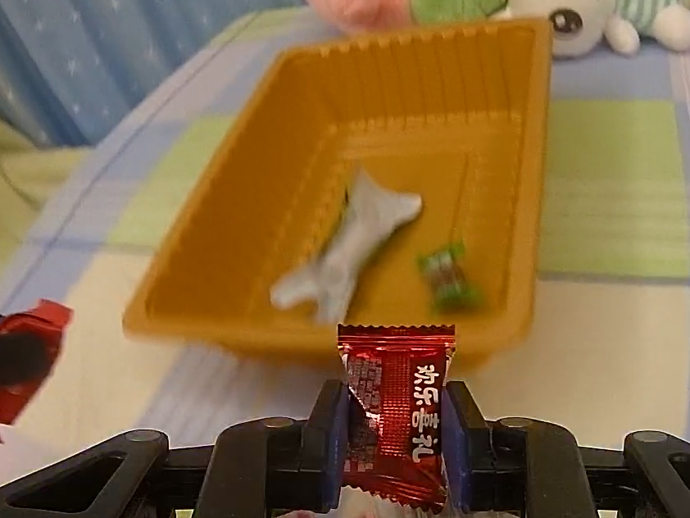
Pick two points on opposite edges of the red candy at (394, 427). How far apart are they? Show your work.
Real size ≈ 4.2 cm
Edge pixels: (394, 500), (396, 326)
Size in pixels = sqrt((396 - 394)^2 + (500 - 326)^2) = 174 px
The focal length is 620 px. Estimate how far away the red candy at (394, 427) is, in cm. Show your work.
Depth = focal length * real size / size in pixels = 620 * 4.2 / 174 = 15.0 cm
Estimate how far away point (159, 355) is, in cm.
37.2
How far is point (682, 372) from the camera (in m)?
0.268
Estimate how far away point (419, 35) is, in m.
0.429
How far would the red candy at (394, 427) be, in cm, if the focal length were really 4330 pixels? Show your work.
Depth = focal length * real size / size in pixels = 4330 * 4.2 / 174 = 104.5 cm
